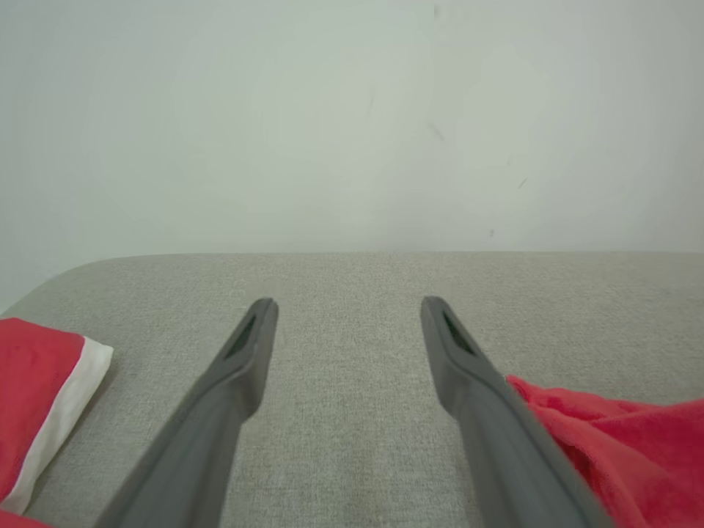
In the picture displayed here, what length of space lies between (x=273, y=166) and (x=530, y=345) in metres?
0.491

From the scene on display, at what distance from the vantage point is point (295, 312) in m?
0.300

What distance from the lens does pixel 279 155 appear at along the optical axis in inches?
23.81

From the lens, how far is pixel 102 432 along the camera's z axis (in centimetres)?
20.4

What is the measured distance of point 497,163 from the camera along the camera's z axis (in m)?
0.622

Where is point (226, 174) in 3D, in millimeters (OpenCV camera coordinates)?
(-213, -153, 619)

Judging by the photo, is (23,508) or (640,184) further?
(640,184)

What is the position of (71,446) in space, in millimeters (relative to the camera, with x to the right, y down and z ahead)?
(-164, 107, 196)

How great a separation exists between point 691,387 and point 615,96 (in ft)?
1.717

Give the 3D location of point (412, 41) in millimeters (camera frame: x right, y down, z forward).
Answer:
(88, -322, 531)

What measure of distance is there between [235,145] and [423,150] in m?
0.310

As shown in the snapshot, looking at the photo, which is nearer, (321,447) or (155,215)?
(321,447)

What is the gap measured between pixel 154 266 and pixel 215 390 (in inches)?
14.74

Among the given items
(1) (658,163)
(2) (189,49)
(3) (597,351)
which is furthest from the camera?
(1) (658,163)

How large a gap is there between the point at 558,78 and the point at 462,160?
7.04 inches

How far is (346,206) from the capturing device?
25.75 inches

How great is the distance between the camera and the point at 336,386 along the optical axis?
0.230 metres

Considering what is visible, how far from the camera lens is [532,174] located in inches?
25.00

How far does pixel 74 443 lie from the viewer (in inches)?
7.79

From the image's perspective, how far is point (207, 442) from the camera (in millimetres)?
63

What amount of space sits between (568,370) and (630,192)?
22.91 inches

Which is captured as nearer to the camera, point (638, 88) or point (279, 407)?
point (279, 407)

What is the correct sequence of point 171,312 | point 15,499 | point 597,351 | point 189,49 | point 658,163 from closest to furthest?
point 15,499 < point 597,351 < point 171,312 < point 189,49 < point 658,163
